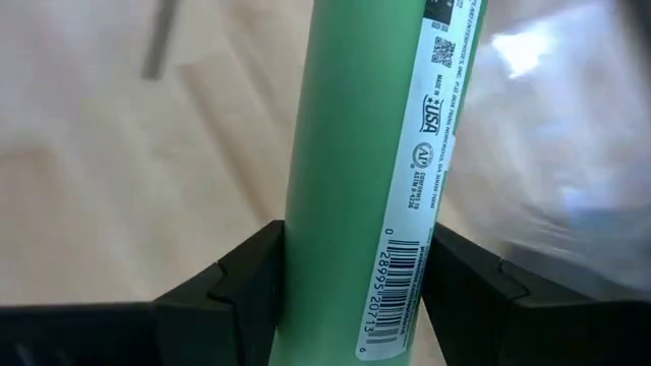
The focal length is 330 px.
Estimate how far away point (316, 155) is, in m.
0.083
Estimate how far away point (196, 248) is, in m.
0.222
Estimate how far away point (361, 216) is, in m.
0.079
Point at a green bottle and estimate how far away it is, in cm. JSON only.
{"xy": [388, 65], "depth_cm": 7.5}
